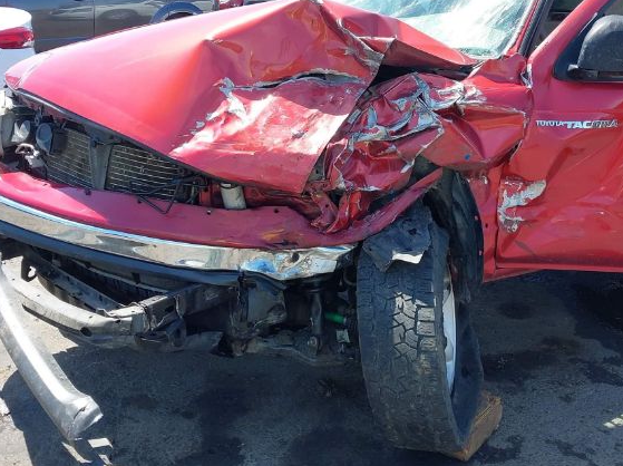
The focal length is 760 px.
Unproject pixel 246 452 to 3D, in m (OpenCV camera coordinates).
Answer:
(-0.24, 0.83, 2.95)

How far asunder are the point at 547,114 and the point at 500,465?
138cm

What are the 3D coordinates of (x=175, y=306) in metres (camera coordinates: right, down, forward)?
(-0.44, 0.23, 2.50)

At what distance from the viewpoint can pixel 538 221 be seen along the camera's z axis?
3.12 meters

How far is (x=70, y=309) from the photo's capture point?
2.54 metres

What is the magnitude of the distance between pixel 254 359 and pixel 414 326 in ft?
4.46

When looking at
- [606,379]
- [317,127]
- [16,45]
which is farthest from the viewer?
[16,45]

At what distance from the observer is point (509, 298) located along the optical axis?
436 centimetres

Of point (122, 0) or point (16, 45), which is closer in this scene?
point (16, 45)

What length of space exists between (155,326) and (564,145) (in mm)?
1753

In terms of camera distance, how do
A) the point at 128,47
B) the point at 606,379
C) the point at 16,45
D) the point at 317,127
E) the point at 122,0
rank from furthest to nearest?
the point at 122,0, the point at 16,45, the point at 606,379, the point at 128,47, the point at 317,127

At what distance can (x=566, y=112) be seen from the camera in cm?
299

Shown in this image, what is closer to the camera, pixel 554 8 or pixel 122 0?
pixel 554 8

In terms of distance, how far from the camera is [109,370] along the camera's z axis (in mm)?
3521

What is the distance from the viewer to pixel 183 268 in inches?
97.2

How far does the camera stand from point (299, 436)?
10.0ft

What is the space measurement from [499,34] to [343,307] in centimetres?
137

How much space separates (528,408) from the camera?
3234 mm

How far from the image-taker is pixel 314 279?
256cm

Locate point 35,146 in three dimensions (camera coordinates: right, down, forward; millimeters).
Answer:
(-1088, -344, 3068)

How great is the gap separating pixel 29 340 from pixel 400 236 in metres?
1.22

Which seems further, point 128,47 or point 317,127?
point 128,47

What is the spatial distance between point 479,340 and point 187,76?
82.5 inches
